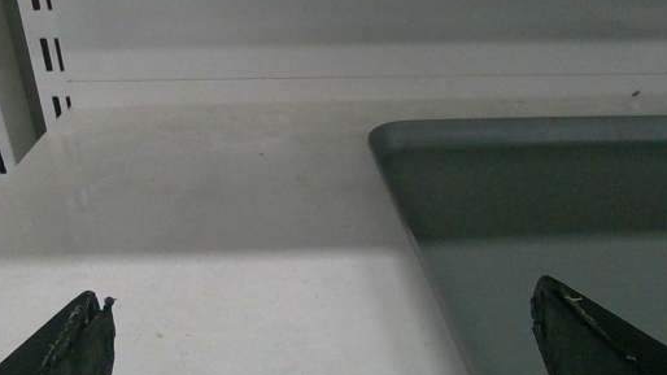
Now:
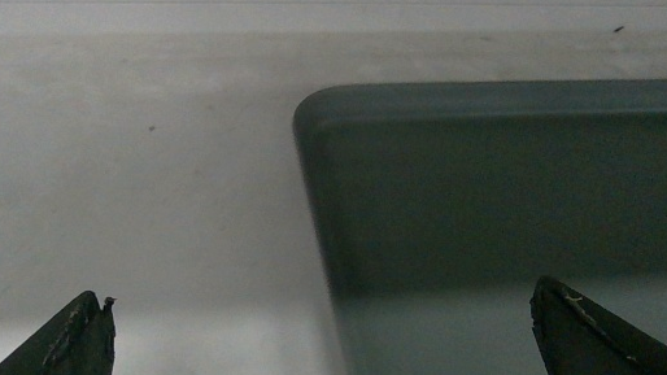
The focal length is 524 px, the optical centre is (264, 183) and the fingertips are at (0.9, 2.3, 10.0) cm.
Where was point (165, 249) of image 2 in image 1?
[280, 218]
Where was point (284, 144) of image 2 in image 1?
[361, 162]
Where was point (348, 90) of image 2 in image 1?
[407, 124]
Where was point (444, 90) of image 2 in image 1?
[482, 123]
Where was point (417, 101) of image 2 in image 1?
[461, 131]
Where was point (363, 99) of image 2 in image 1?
[420, 129]
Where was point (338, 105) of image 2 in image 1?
[400, 134]
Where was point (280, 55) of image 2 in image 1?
[353, 113]
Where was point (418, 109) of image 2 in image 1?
[463, 137]
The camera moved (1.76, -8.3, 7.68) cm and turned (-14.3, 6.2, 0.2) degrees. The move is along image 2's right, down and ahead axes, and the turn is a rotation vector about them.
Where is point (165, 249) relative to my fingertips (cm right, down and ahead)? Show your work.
Match in image 1: (280, 218)
Lens distortion: small
With the camera's turn undone = (280, 218) rotated by (14.3, -6.2, -0.2) degrees = (223, 86)
Parallax in y = 86 - 249 = -163 px
Pixels from centre = 86 - 183 = -97 px
Depth = (focal length × move down - pixels from centre × move ahead) / parallax = (524 × (-8.3) - (-97) × 7.68) / (-163) = (-4349.2 - (-744.96)) / (-163) = -3604.24 / (-163) = 22.1 cm
Right of the camera = (x - centre x) × depth / focal length = (165 - 264) × 22.1 / 524 = -4.2 cm
Down from the camera = (y - centre y) × depth / focal length = (249 - 183) × 22.1 / 524 = 2.8 cm
Offset = (right, down, depth) - fingertips = (-4.2, 2.8, 22.1) - (0.9, 2.3, 10.0) = (-5.1, 0.5, 12.1) cm
Is that point where the fingertips would close? no
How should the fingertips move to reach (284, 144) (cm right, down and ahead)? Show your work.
Match in image 1: (361, 162)
Lens distortion: small
With the camera's turn undone = (361, 162) rotated by (14.3, -6.2, -0.2) degrees = (306, 28)
Parallax in y = 28 - 144 = -116 px
Pixels from centre = 28 - 183 = -155 px
Depth = (focal length × move down - pixels from centre × move ahead) / parallax = (524 × (-8.3) - (-155) × 7.68) / (-116) = (-4349.2 - (-1190.4)) / (-116) = -3158.8 / (-116) = 27.2 cm
Right of the camera = (x - centre x) × depth / focal length = (284 - 264) × 27.2 / 524 = 1.0 cm
Down from the camera = (y - centre y) × depth / focal length = (144 - 183) × 27.2 / 524 = -2.0 cm
Offset = (right, down, depth) - fingertips = (1.0, -2.0, 27.2) - (0.9, 2.3, 10.0) = (0.1, -4.3, 17.2) cm
Is that point where the fingertips would close? no
